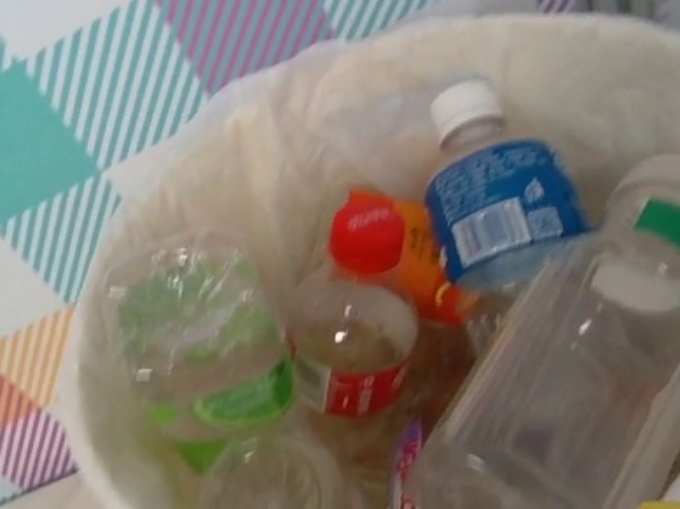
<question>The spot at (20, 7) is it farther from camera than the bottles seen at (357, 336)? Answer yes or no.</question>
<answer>Yes</answer>
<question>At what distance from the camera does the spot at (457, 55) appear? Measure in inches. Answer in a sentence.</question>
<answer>The distance between the lens and the spot at (457, 55) is 13.1in.</answer>
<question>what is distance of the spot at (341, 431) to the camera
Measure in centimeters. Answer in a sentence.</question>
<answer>The estimated depth of the spot at (341, 431) from the camera is 33.4cm.</answer>
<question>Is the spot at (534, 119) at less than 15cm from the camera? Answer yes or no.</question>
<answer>No</answer>
